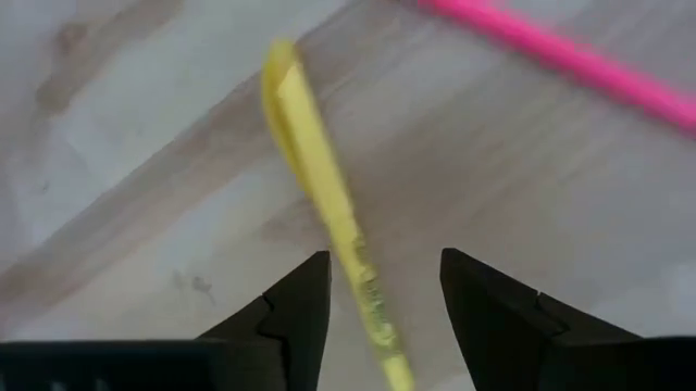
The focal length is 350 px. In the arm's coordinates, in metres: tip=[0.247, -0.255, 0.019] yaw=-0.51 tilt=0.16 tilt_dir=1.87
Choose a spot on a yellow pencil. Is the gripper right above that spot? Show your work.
Yellow pencil: pixel (325, 206)
Going straight down, the gripper lands at: (385, 240)
Offset right in the picture: about -0.019 m
Offset up in the picture: about 0.014 m
Picture right, in the arm's axes = (cos(yaw), sin(yaw)) = (cos(-0.51), sin(-0.51)) = (0.873, -0.488)
Picture up, in the arm's axes = (-sin(yaw), cos(yaw)) = (0.488, 0.873)
Move = offset right * picture right + offset up * picture up = -0.019 * (0.873, -0.488) + 0.014 * (0.488, 0.873) = (-0.010, 0.021) m
Target = tip + move = (0.247, -0.255) + (-0.010, 0.021) = (0.237, -0.234) m
Length of the move = sqrt((-0.010)^2 + 0.021^2) = 0.023 m
Lined up (within 0.02 m)? 0.023 >= 0.02, so no
